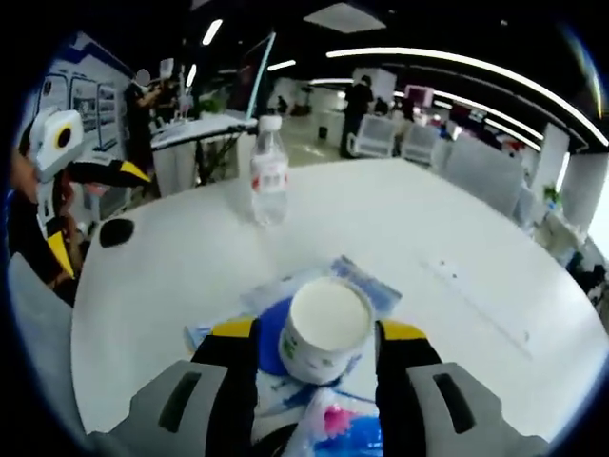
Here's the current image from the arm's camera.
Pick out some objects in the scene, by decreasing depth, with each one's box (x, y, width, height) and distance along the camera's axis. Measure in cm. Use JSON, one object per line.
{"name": "grey office chair", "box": [401, 124, 39, 41], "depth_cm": 223.5}
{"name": "grey office chair", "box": [347, 115, 50, 43], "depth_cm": 214.3}
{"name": "white desk", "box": [151, 113, 106, 85], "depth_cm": 124.9}
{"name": "clear plastic bottle", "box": [250, 115, 38, 111], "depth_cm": 27.1}
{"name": "white paper cup", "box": [279, 277, 95, 108], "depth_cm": 11.2}

